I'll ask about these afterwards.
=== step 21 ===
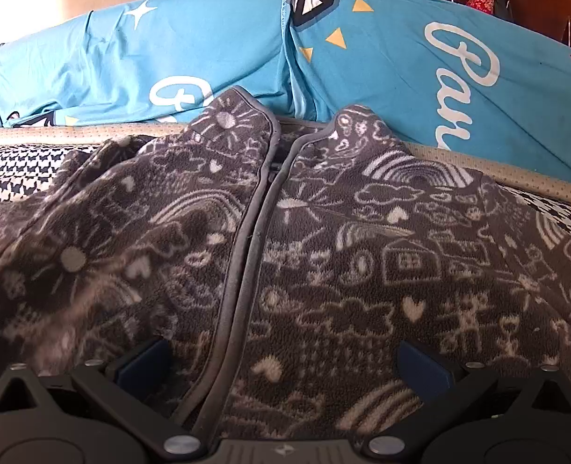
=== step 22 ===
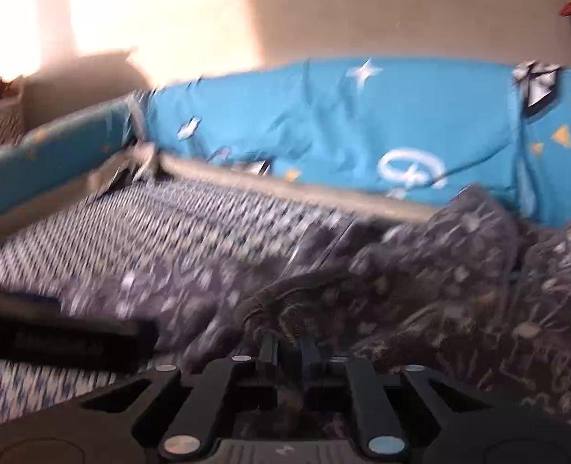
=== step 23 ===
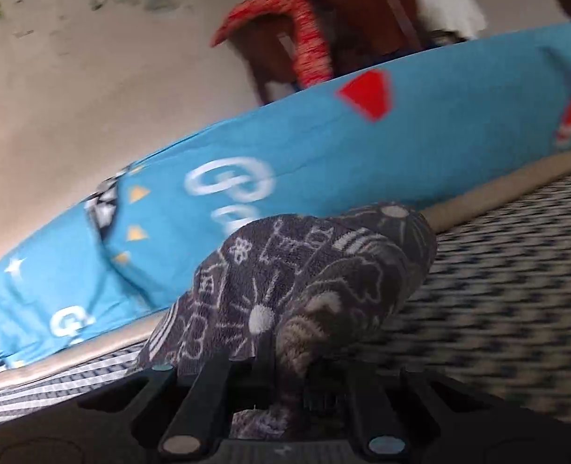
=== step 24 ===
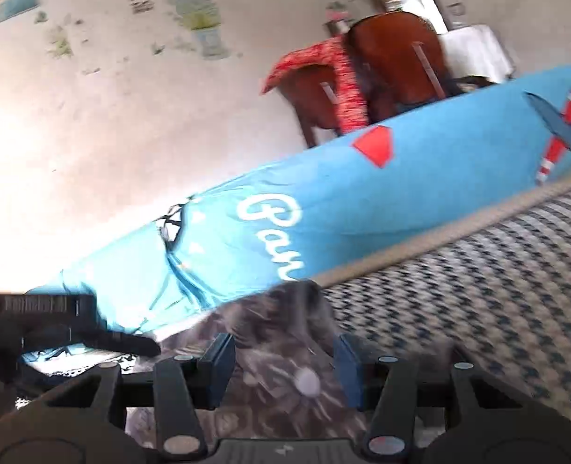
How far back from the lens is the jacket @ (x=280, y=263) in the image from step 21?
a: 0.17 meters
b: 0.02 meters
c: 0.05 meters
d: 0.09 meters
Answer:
a
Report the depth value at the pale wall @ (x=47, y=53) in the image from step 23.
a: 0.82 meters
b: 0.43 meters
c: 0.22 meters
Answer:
a
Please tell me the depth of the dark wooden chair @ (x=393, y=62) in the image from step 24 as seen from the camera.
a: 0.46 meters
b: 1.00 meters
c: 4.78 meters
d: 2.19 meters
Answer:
b
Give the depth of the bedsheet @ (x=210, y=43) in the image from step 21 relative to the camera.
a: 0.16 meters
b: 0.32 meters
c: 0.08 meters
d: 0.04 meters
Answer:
b
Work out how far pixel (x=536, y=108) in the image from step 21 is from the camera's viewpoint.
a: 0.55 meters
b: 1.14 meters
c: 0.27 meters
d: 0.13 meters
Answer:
c
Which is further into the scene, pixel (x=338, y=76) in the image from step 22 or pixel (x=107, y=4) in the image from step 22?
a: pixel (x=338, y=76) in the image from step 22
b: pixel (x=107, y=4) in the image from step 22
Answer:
b
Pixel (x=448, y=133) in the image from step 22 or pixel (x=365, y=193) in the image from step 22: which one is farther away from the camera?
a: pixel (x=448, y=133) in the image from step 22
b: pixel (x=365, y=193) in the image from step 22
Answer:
b
